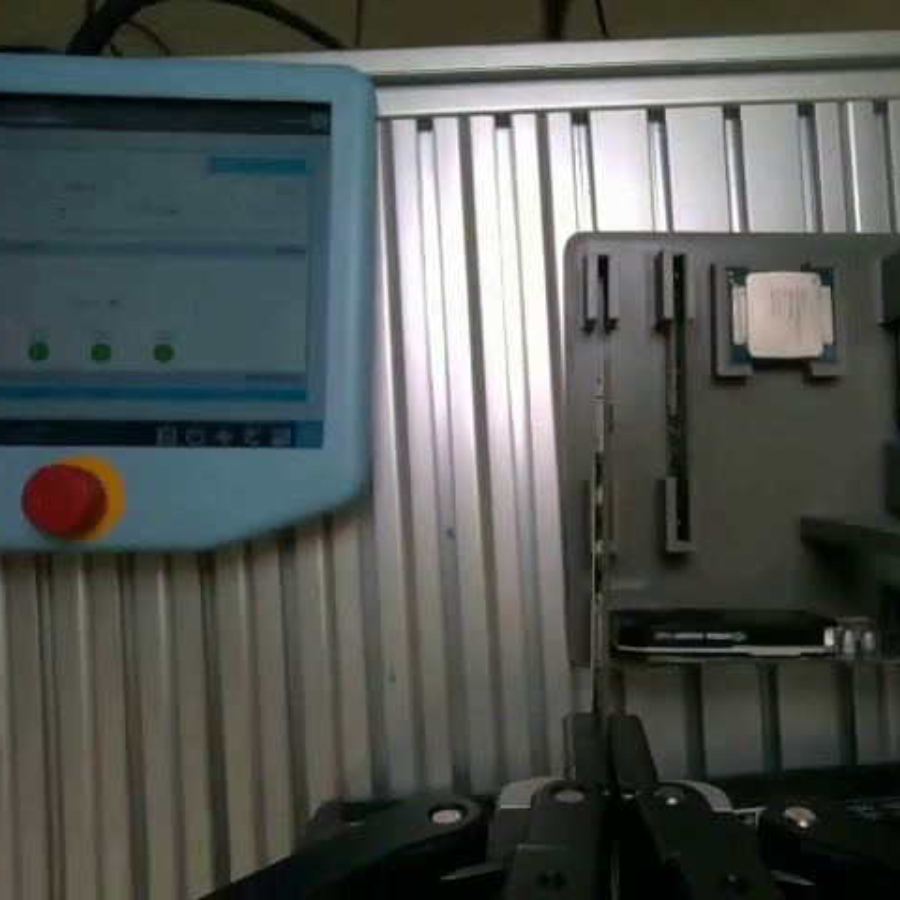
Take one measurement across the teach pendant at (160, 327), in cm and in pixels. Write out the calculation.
Actual span ≈ 22.8 cm
Endpoints: (160, 60), (160, 550)
Apparent span = 550 - 60 = 490 px
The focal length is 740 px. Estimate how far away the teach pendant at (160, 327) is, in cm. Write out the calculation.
Depth = focal length * actual span / apparent span = 740 * 22.8 / 490 = 34.4 cm
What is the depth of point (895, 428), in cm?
37.5
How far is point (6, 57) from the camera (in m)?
0.340
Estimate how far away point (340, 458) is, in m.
0.335
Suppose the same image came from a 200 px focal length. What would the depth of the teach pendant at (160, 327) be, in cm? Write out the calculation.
Depth = focal length * actual span / apparent span = 200 * 22.8 / 490 = 9.3 cm
